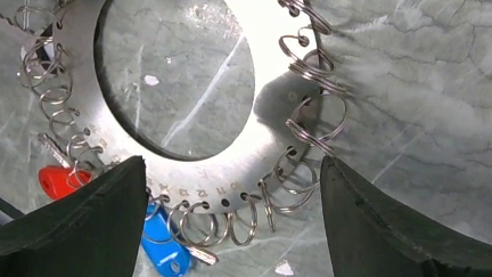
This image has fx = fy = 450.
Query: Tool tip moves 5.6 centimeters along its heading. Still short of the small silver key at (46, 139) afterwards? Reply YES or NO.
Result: YES
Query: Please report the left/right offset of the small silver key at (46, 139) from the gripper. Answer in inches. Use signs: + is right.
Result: -4.4
